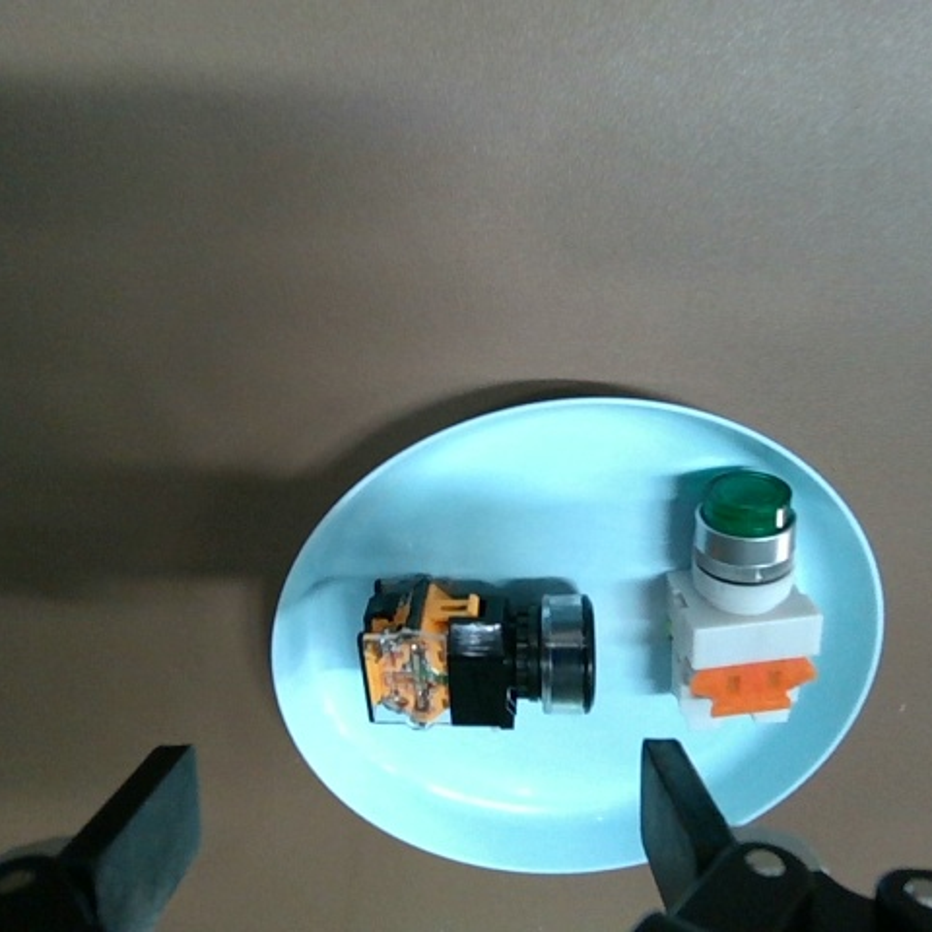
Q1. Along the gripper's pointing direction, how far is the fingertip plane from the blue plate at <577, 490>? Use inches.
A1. Approximately 2.2 inches

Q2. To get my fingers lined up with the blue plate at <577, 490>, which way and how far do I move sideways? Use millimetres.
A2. Right 41 millimetres

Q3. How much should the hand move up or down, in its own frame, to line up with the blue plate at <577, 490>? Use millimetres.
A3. Up 53 millimetres

